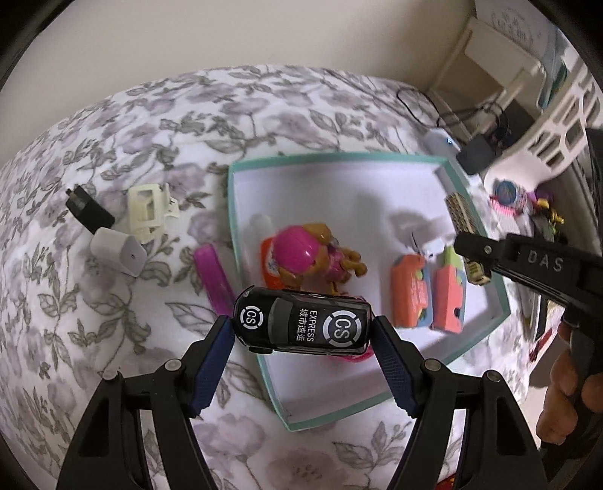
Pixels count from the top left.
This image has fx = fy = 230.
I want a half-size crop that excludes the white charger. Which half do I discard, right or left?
left
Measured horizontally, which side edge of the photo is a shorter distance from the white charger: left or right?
left
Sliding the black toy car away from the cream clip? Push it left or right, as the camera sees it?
right
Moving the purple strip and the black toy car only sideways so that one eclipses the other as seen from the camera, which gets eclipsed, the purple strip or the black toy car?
the purple strip
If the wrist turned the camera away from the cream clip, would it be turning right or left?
right
